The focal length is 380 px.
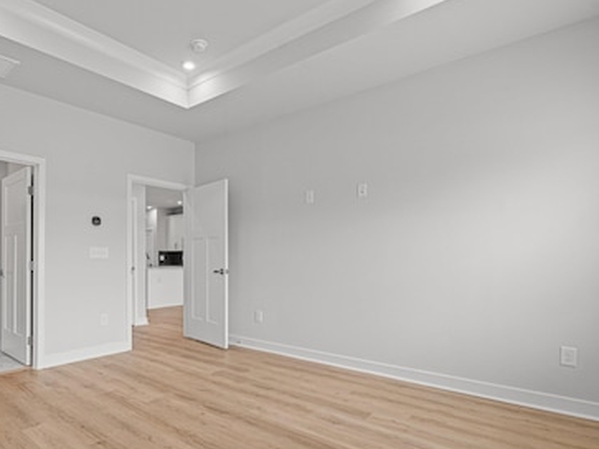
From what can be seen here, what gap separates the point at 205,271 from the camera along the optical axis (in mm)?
4688

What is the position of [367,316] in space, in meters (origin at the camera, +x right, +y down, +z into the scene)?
(0.58, 0.88, 3.61)

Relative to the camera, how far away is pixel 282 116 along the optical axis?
439 cm

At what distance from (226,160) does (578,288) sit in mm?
3656

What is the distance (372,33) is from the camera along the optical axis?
2.88 metres

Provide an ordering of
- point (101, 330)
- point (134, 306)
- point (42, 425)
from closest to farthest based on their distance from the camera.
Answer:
point (42, 425)
point (101, 330)
point (134, 306)

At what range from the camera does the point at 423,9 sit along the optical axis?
2.67 metres

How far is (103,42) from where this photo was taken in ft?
10.1

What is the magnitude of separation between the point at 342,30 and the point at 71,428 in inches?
128

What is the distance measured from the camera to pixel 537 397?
2.86 m

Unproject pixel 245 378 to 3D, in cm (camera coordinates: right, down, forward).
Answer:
(-51, 139, 322)

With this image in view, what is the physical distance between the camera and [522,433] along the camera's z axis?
7.96 ft

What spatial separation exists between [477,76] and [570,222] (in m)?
1.27

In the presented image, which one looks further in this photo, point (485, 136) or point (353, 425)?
point (485, 136)

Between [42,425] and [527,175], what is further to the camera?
[527,175]

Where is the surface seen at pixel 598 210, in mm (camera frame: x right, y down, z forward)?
(1891, -53, 2856)

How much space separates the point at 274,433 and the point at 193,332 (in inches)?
112

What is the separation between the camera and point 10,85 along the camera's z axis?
3.23 meters

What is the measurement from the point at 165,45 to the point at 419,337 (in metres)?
3.25

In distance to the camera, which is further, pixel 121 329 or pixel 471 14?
pixel 121 329

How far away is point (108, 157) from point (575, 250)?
166 inches

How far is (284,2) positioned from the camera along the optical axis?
288 centimetres

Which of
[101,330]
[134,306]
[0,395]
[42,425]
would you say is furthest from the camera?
[134,306]
